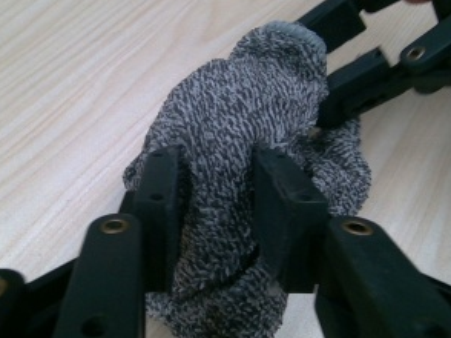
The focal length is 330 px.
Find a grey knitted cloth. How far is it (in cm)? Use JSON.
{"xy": [243, 106], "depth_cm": 10.1}
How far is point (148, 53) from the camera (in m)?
0.221
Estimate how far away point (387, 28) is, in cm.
23.6
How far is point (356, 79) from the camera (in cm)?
12.9
